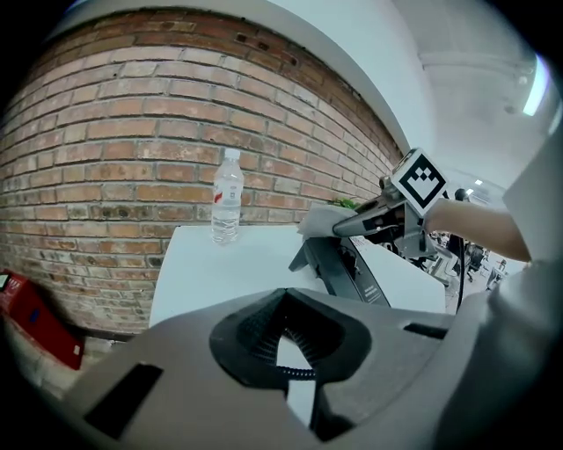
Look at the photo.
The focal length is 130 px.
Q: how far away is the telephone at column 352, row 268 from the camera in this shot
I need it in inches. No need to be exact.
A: 8 inches
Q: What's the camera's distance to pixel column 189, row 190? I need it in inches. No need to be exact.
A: 13 inches
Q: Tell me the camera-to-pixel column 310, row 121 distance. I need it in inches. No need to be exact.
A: 17 inches
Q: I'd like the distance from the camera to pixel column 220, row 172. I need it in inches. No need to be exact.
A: 10 inches
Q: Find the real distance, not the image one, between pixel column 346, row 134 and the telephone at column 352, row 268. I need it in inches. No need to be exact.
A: 24 inches
